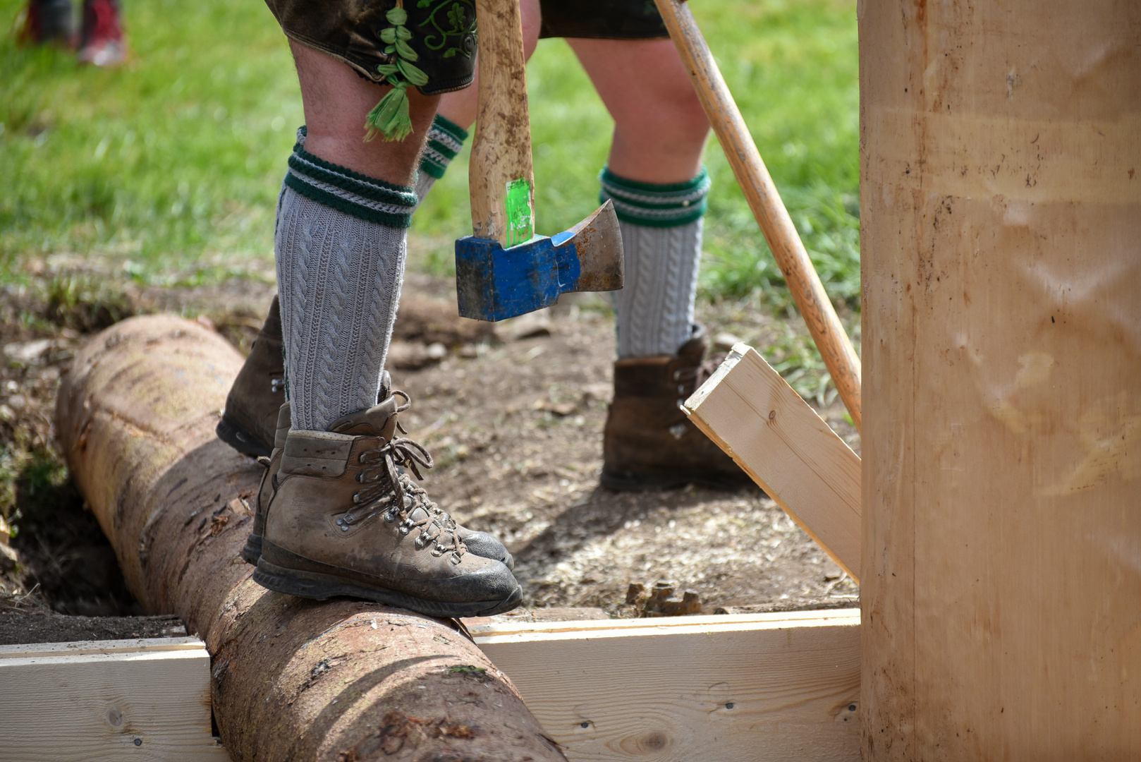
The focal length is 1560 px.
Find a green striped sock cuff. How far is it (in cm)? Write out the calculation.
Position in the image: (349, 188)
Opposite edges: (289, 164), (411, 215)
Span in pixels = sqrt((411 - 289)^2 + (215 - 164)^2) = 132 px
True span: about 13.9 cm
Depth = focal length * true span / span in pixels = 1560 * 13.9 / 132 = 164.3 cm
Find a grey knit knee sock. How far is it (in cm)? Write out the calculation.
Position in the image: (338, 283)
Opposite edges: (322, 430), (343, 167)
Span in pixels = sqrt((343 - 322)^2 + (430 - 167)^2) = 264 px
True span: about 27.9 cm
Depth = focal length * true span / span in pixels = 1560 * 27.9 / 264 = 164.9 cm
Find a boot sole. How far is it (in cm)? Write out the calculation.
Position in the image: (376, 594)
Opposite edges: (254, 576), (516, 605)
Span in pixels = sqrt((516 - 254)^2 + (605 - 576)^2) = 264 px
True span: about 28.2 cm
Depth = focal length * true span / span in pixels = 1560 * 28.2 / 264 = 166.6 cm
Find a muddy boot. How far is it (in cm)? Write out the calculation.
Position in the image: (269, 487)
Opposite edges: (262, 482), (513, 560)
Span in pixels = sqrt((513 - 262)^2 + (560 - 482)^2) = 263 px
True span: about 29.5 cm
Depth = focal length * true span / span in pixels = 1560 * 29.5 / 263 = 175.0 cm
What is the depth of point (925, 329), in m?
1.461
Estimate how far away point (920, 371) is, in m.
1.470
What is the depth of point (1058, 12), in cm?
137.5
